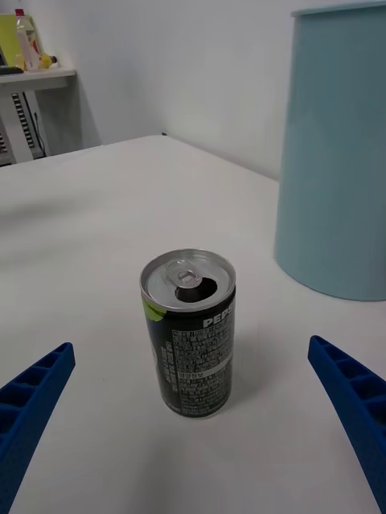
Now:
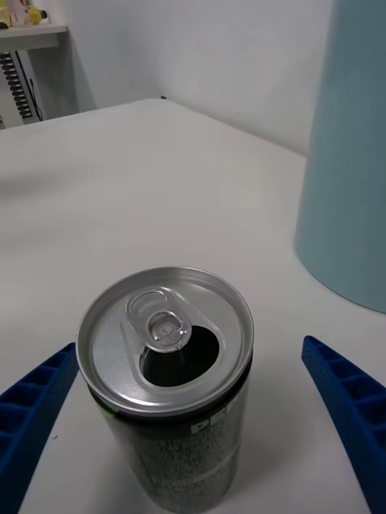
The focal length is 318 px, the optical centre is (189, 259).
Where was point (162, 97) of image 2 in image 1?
[163, 134]
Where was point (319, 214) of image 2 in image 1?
[287, 225]
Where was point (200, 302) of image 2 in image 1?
[205, 266]
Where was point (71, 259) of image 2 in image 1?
[99, 264]
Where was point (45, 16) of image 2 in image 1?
[55, 61]
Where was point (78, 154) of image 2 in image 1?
[94, 183]
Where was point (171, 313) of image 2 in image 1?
[190, 271]
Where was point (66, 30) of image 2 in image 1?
[74, 73]
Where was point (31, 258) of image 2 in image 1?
[67, 264]
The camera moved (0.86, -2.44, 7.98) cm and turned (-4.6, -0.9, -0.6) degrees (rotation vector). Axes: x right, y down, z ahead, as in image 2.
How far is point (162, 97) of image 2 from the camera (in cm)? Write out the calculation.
Match in image 1: (163, 134)
Lens distortion: small
Corrected for the turn = (163, 134) rotated by (4.6, 0.9, 0.6) degrees = (169, 103)
Parallax in x = 169 - 162 = 7 px, too small to triangulate
Depth ≈ 74.2 cm
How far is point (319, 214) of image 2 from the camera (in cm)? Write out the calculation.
Match in image 1: (287, 225)
Lens distortion: small
Corrected for the turn = (287, 225) rotated by (4.6, 0.9, 0.6) degrees = (294, 200)
Parallax in x = 294 - 319 = -25 px
Pixels from centre = 294 - 189 = 105 px
Depth = (focal length * move right - pixels from centre * move ahead) / parallax = (318 * 0.86 - 105 * 7.98) / (-25) = (273.48 - 837.9) / (-25) = -564.42 / (-25) = 22.6 cm
